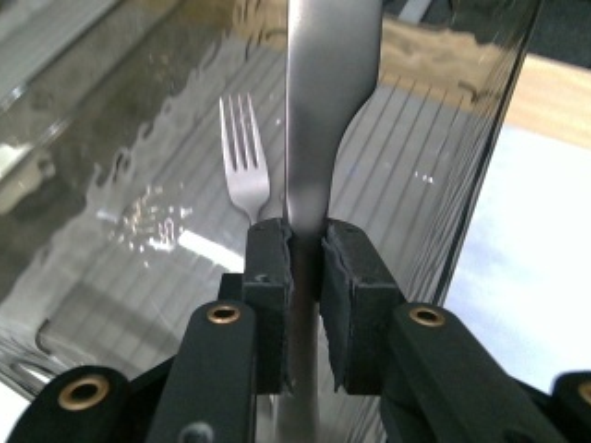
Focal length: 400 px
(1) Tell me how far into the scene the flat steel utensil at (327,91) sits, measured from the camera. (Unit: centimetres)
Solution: The estimated depth of the flat steel utensil at (327,91) from the camera is 8.9 cm.
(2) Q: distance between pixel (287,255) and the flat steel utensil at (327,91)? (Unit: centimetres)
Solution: The Euclidean distance from pixel (287,255) to the flat steel utensil at (327,91) measures 3.7 cm.
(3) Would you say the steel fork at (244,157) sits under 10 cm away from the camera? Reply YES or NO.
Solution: NO
